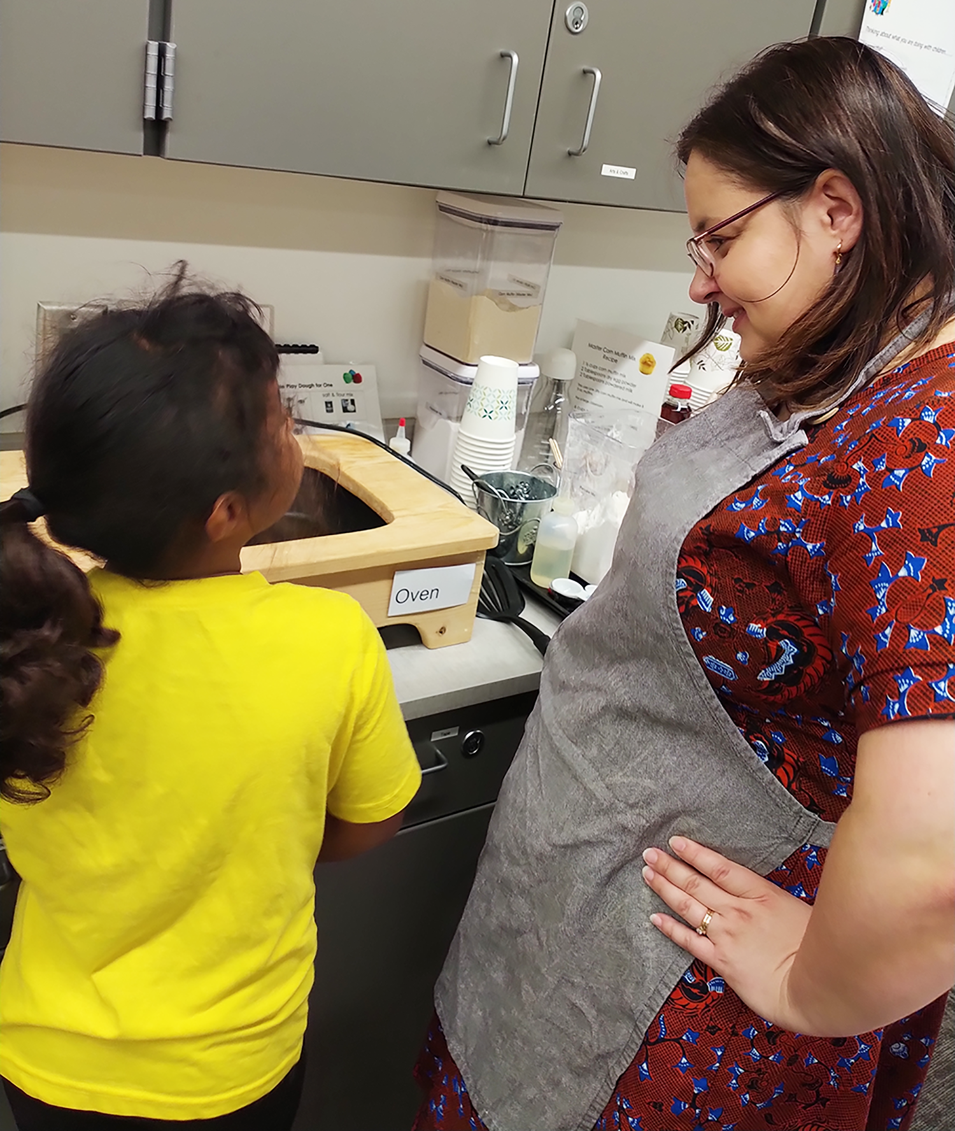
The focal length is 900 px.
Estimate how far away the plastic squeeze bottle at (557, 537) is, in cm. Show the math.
Endpoints: (566, 497), (546, 589)
Physical span ≈ 13.3 cm
Apparent span = √((566 − 546)² + (589 − 497)²) = 94 px
Distance from the camera = focal length × physical span ÷ apparent span = 900 × 13.3 ÷ 94 = 127.3 cm
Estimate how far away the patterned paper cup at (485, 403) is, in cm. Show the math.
Endpoints: (498, 356), (486, 439)
Physical span ≈ 13.0 cm
Apparent span = √((498 − 486)² + (439 − 356)²) = 84 px
Distance from the camera = focal length × physical span ÷ apparent span = 900 × 13.0 ÷ 84 = 139.3 cm
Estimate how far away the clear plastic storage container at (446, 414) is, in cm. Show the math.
Endpoints: (445, 354), (445, 481)
Physical span ≈ 22.1 cm
Apparent span = 481 − 354 = 127 px
Distance from the camera = focal length × physical span ÷ apparent span = 900 × 22.1 ÷ 127 = 156.6 cm
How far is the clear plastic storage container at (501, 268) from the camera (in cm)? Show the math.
Endpoints: (490, 195), (474, 366)
Physical span ≈ 29.0 cm
Apparent span = √((490 − 474)² + (366 − 195)²) = 172 px
Distance from the camera = focal length × physical span ÷ apparent span = 900 × 29.0 ÷ 172 = 151.7 cm
